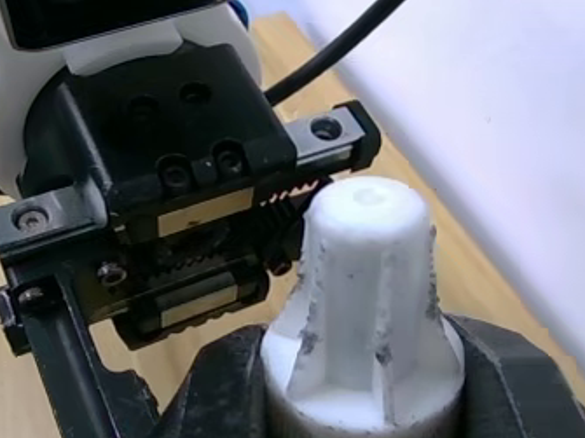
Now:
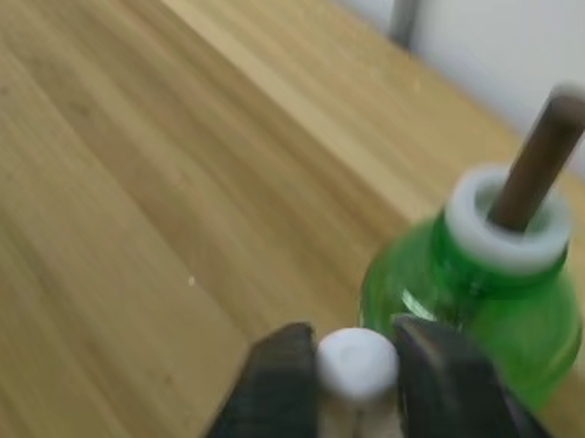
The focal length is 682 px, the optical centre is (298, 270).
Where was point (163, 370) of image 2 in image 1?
out of view
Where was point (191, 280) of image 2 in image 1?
out of view
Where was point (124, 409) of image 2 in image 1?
out of view
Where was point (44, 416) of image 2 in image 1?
out of view
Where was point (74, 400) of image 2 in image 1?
out of view
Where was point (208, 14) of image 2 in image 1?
hidden
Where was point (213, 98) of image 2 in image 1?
out of view
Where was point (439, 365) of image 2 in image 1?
on the gripper
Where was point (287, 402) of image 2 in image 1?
on the gripper
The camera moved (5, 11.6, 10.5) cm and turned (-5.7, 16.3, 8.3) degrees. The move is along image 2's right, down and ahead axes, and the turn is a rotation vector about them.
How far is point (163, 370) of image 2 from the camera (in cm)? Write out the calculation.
Same point in image 1: out of view, so can't triangulate
Depth: about 17.2 cm
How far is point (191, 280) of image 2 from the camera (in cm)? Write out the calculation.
Same point in image 1: out of view, so can't triangulate
Depth: about 18.9 cm
